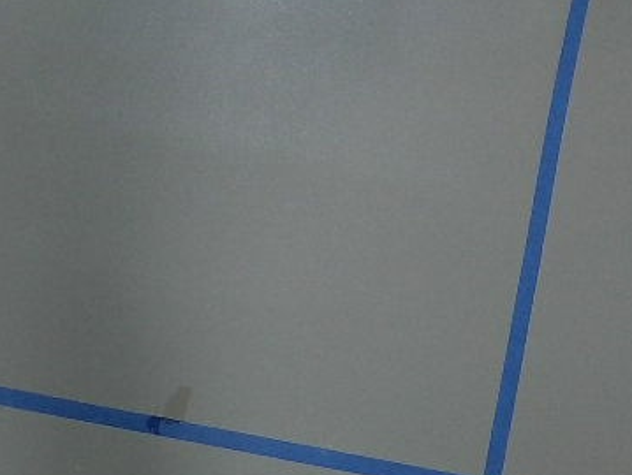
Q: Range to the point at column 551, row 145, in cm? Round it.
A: 48 centimeters
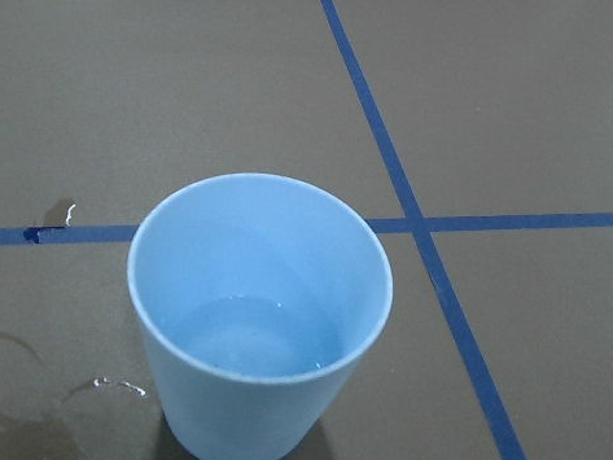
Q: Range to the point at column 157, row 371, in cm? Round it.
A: 17 centimeters
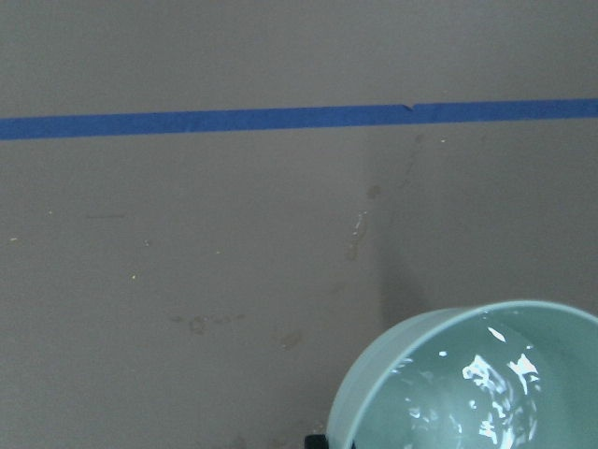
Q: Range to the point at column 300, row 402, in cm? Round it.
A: 21 centimeters
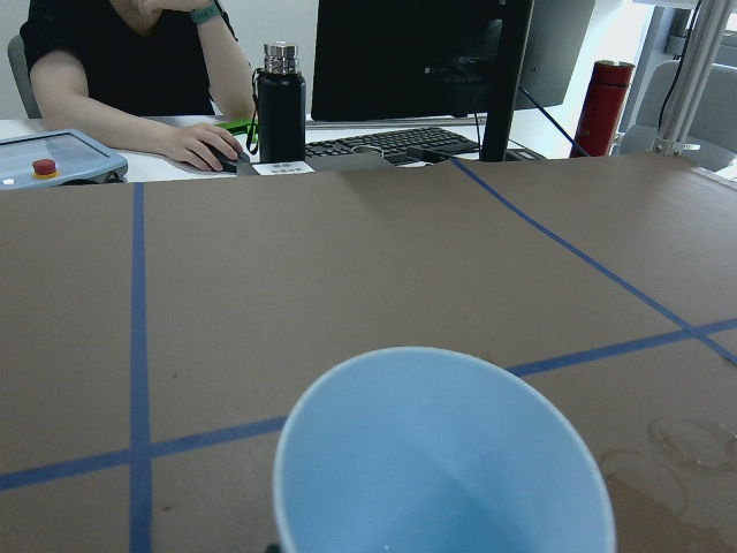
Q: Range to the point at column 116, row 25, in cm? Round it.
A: 102 centimeters
